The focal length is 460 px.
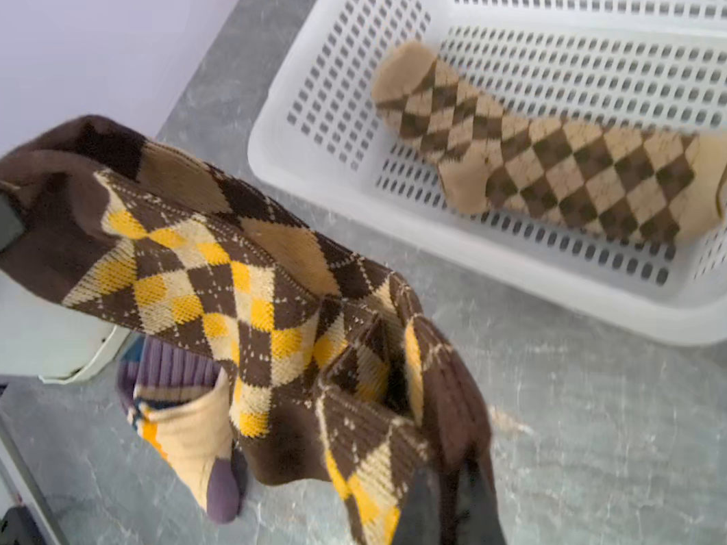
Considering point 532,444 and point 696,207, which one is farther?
point 532,444

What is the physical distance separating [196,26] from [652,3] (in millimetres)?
608

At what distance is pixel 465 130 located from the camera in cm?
35.3

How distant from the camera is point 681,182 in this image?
25.5 centimetres

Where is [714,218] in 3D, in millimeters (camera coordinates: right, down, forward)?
(195, -28, 226)

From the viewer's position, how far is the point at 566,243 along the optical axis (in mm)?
310

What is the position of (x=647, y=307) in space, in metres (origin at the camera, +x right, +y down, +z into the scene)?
(0.125, 0.014, 0.186)

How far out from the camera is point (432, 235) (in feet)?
0.839

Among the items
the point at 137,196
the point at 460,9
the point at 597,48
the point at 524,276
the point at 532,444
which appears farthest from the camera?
the point at 460,9

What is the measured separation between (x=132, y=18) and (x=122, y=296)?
61.3 cm

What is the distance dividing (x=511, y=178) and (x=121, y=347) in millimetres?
458

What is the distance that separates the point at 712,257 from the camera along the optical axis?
0.226 metres

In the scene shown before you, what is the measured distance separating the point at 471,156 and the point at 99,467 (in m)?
0.460

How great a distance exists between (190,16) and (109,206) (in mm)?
641

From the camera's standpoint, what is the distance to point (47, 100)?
617 millimetres

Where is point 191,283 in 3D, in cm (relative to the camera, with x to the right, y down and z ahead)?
(-4.9, 0.2, 14.9)

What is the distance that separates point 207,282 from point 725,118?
326 mm

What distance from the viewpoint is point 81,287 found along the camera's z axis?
16.4 cm

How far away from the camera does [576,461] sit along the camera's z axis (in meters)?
0.276

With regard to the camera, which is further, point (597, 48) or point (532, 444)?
point (597, 48)

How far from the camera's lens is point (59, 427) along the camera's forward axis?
0.576 meters

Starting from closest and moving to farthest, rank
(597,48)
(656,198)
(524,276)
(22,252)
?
(22,252)
(524,276)
(656,198)
(597,48)

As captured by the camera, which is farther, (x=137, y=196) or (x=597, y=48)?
(x=597, y=48)
